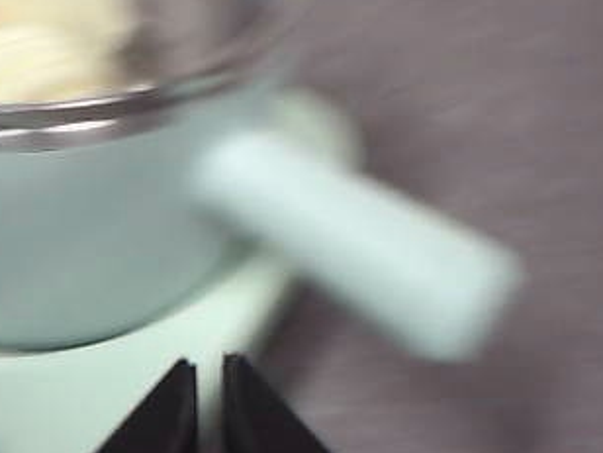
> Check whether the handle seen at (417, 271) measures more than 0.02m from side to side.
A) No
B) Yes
B) Yes
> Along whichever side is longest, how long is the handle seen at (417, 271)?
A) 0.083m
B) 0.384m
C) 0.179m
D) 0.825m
A) 0.083m
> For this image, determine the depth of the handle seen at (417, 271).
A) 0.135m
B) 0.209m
B) 0.209m
